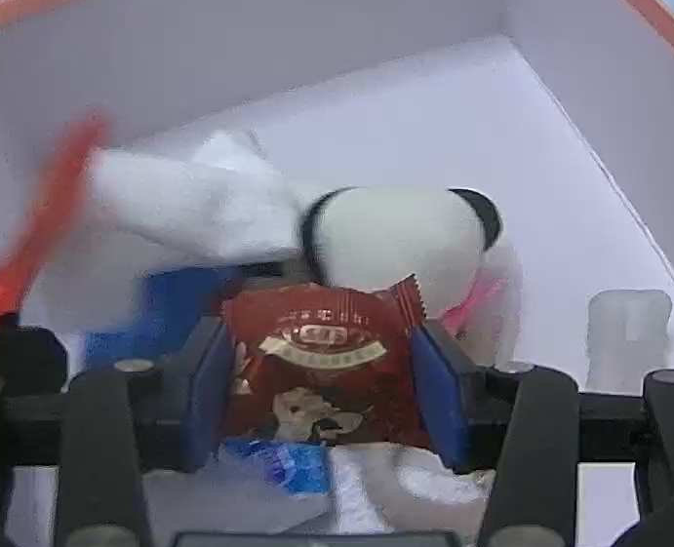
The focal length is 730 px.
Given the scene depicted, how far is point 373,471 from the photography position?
0.274m

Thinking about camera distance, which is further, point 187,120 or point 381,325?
point 187,120

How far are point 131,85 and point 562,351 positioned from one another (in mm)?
266

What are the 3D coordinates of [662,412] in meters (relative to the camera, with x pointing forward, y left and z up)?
(0.089, -0.043, -0.020)

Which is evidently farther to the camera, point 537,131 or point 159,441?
point 537,131

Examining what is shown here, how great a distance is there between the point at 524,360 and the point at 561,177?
0.102 m

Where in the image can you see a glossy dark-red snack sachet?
[317,375]

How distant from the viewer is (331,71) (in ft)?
1.352

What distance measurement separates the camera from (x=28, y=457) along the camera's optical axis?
0.096 meters

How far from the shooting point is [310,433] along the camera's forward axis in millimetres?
152

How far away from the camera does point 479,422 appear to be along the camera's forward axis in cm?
10.6

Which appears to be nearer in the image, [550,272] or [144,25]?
[550,272]

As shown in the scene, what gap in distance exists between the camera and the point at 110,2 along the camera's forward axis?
0.341m

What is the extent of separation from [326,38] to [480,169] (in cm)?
11.7

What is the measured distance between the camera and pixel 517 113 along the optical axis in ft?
1.237

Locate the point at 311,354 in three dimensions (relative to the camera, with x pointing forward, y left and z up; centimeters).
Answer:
(15.0, 0.5, -1.7)

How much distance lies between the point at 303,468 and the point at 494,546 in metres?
0.202

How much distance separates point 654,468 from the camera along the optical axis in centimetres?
8.6
